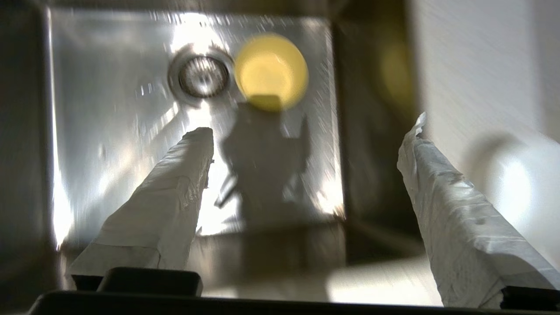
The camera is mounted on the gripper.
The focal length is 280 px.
Q: How much farther from the viewer is the spot at (228, 237) than the spot at (399, 293)? Roughly is fine.
A: The additional distance from the camera to the spot at (228, 237), beyond the spot at (399, 293), is 15 cm.
Q: Please verify whether the lens is less than 30 cm from the spot at (23, 201). (Y/N)
A: N
Q: What's the camera's distance to the spot at (47, 222)? Roughly is fine.
A: The spot at (47, 222) sits 42 cm from the camera.
Q: Please estimate how far the spot at (400, 220) lies from the spot at (202, 236). Roughly is fine.
A: The actual distance between the spot at (400, 220) and the spot at (202, 236) is close to 30 cm.
Q: which one closer to camera, the spot at (400, 220) or the spot at (202, 236)?
A: Of the two, the spot at (400, 220) and the spot at (202, 236), the one nearest the camera is the spot at (400, 220).
Q: Measure the straight-line distance from the spot at (391, 298) to the spot at (47, 222). Roughly is fine.
A: The segment joining the spot at (391, 298) and the spot at (47, 222) has a length of 49 cm.
Q: Camera distance of the spot at (391, 298)? Roughly is fine.
A: Measured from the camera, the spot at (391, 298) is 30 cm away.
